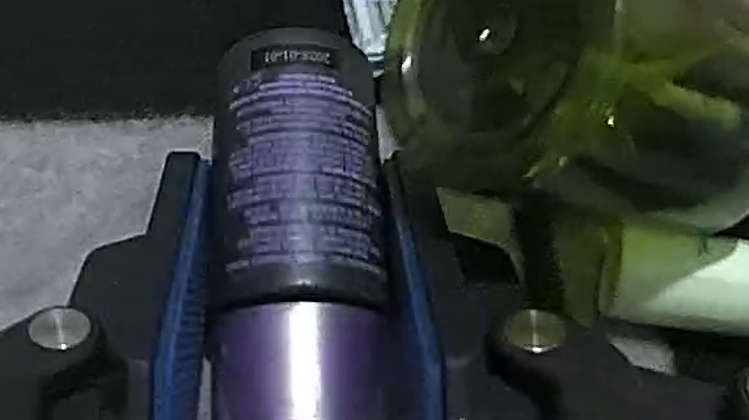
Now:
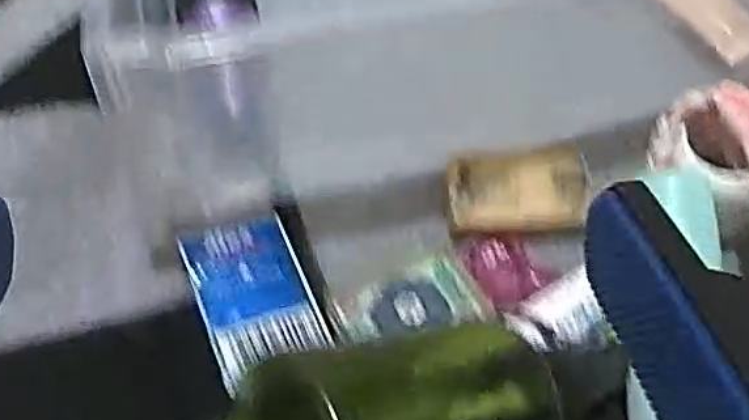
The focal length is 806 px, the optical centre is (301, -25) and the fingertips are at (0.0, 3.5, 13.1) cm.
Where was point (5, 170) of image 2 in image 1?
out of view
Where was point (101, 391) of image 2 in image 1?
[180, 39]
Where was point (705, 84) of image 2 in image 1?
out of view
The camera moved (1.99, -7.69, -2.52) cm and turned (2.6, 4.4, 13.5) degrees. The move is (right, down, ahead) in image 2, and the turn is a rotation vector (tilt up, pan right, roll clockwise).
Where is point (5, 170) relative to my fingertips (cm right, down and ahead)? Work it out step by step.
In image 1: out of view, so can't triangulate
Depth ≈ 21.7 cm
Right of the camera ≈ -8.5 cm
Down from the camera ≈ 5.6 cm
Offset = (right, down, depth) − fingertips = (-8.5, 5.6, 21.7) − (0.0, 3.5, 13.1) = (-8.5, 2.1, 8.6) cm
Between the fingers? no
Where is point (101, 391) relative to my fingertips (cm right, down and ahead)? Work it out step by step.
In image 1: (180, 39)
Lens distortion: too large to triangulate
Depth ≈ 17.4 cm
Right of the camera ≈ -4.9 cm
Down from the camera ≈ 10.2 cm
Offset = (right, down, depth) − fingertips = (-4.9, 10.2, 17.4) − (0.0, 3.5, 13.1) = (-4.9, 6.7, 4.3) cm
Between the fingers? no
